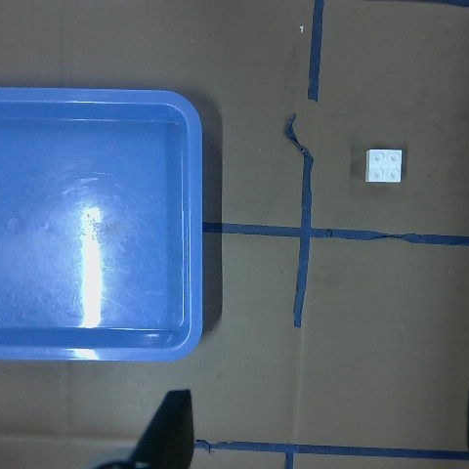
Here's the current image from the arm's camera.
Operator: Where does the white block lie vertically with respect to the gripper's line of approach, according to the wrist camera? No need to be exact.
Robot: Up by 10 cm
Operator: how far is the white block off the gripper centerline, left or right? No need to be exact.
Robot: Right by 7 cm
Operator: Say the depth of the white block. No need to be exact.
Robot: Approximately 45 cm
